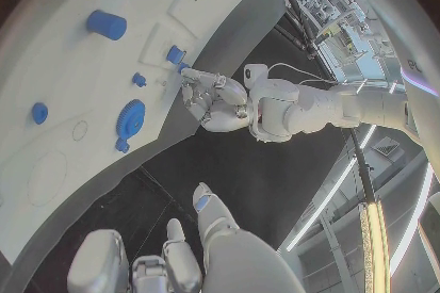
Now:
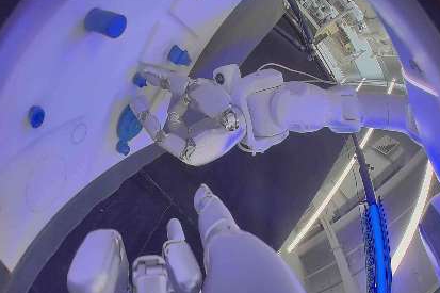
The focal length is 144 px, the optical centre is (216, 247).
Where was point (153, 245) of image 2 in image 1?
[153, 242]
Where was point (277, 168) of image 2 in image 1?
[277, 167]
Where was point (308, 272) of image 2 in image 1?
[307, 271]
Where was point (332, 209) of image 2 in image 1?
[332, 209]
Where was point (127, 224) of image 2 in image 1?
[127, 220]
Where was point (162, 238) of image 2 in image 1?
[162, 236]
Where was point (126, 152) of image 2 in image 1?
[125, 150]
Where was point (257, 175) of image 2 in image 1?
[257, 173]
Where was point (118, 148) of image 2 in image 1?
[118, 146]
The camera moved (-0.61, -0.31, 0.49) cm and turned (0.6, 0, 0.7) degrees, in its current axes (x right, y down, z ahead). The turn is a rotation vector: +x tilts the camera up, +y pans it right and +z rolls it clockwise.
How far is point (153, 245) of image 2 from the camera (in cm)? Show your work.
Match in image 1: (153, 242)
Lens distortion: small
Without the rotation = (153, 242) rotated by (-0.6, 0, -0.7) degrees = (153, 244)
Shift in y = 244 - 245 = -1 px, too small to triangulate
Depth by eye ≈ 84.7 cm
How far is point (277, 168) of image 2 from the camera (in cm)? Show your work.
Match in image 1: (277, 167)
Lens distortion: too large to triangulate
Depth by eye ≈ 101.7 cm
